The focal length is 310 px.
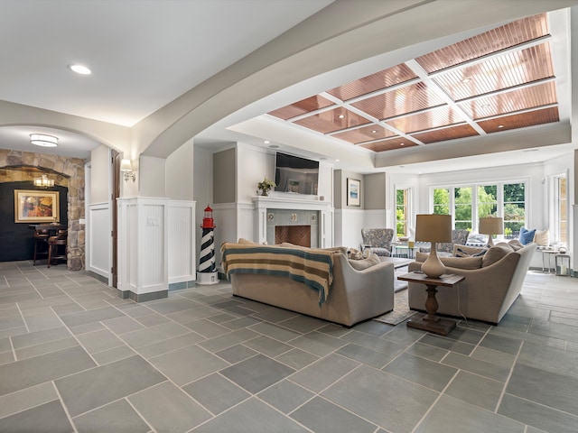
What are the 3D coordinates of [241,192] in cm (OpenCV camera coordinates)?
(-90, -46, 594)

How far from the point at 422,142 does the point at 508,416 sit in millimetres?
6375

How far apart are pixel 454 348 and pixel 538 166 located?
7244mm

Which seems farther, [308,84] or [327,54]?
[308,84]

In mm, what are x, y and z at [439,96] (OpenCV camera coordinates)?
(2202, -1765, 4566)

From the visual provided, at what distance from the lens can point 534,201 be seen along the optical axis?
782 centimetres

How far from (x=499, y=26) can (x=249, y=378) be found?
3763 mm

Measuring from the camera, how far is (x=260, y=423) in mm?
1795

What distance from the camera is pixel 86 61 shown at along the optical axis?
2816mm

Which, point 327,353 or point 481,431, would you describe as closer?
point 481,431

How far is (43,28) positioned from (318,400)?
130 inches

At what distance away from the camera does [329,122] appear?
5750mm

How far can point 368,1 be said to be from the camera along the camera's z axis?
1.92 meters

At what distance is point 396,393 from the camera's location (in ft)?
6.84

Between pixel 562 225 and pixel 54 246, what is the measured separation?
40.3 ft

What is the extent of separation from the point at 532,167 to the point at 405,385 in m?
8.12

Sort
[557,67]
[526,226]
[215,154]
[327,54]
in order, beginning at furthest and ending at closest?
1. [526,226]
2. [215,154]
3. [557,67]
4. [327,54]

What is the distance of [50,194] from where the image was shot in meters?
9.14

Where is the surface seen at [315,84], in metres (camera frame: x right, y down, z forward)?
(0.31, -1.53, 3.61)

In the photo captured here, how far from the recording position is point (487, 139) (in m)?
6.62

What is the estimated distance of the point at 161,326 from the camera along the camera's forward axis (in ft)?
11.3

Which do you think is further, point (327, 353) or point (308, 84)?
point (308, 84)

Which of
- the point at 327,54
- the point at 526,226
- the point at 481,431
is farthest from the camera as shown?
the point at 526,226
